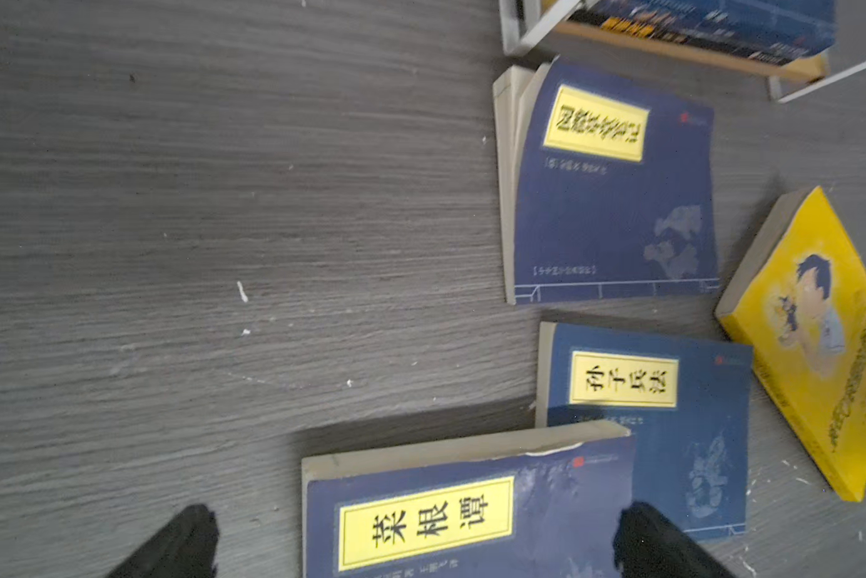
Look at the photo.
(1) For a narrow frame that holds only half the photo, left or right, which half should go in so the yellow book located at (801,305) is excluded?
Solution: left
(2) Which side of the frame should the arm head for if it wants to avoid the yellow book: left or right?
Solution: left
